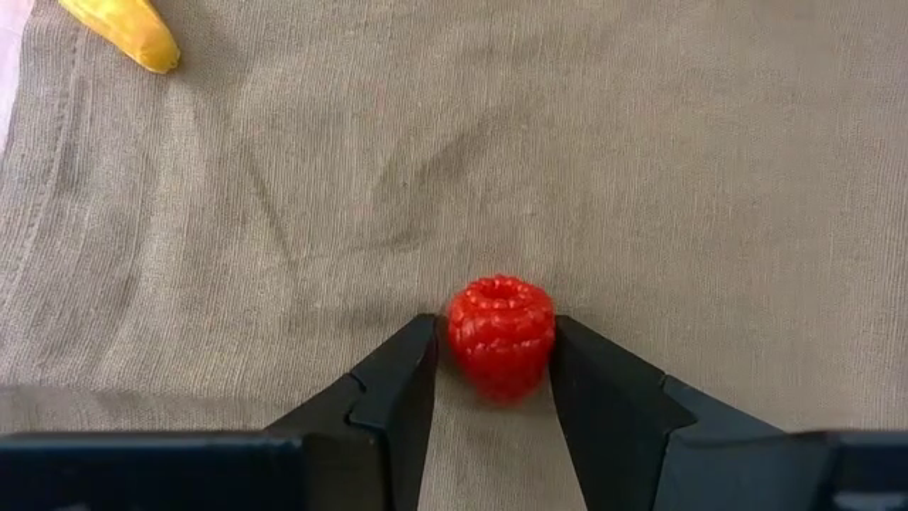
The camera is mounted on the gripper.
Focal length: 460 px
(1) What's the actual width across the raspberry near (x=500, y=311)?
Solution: 2.2 centimetres
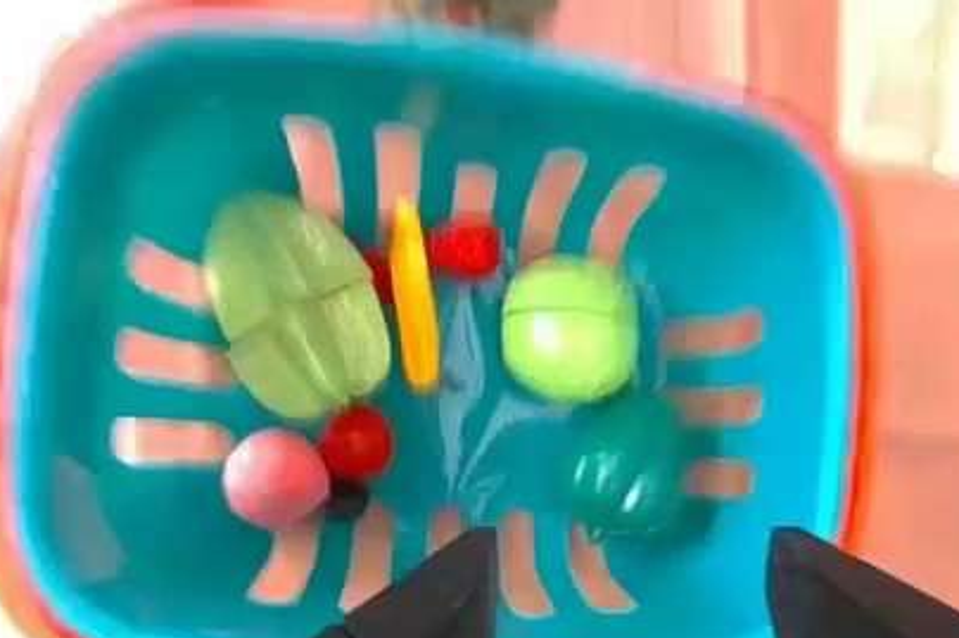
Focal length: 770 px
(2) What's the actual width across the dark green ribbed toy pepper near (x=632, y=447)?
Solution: 4.3 centimetres
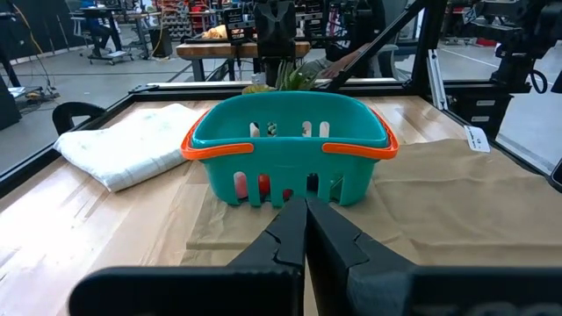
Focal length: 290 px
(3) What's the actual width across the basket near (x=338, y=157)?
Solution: 22.1 centimetres
